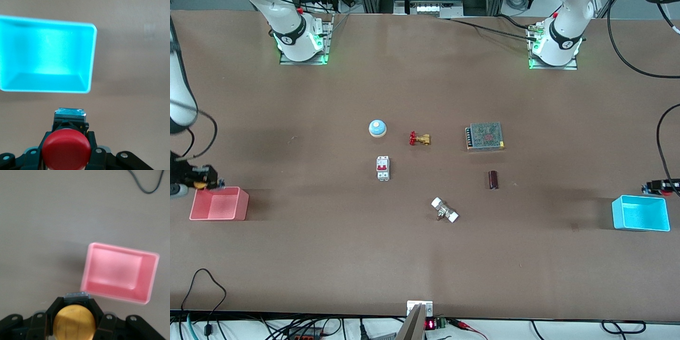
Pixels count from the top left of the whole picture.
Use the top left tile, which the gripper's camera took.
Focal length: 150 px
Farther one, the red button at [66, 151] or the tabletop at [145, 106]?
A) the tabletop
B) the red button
A)
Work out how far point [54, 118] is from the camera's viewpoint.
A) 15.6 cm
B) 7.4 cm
A)
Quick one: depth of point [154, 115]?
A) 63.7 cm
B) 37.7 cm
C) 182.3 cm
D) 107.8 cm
B)
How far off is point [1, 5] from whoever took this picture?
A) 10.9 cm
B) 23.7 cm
B)
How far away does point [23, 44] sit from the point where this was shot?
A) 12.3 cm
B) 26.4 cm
B)
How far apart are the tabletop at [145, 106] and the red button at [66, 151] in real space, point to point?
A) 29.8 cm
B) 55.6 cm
A)
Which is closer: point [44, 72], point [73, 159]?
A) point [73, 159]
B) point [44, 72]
A)
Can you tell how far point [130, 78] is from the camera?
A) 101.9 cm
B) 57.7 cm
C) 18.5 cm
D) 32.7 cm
D)
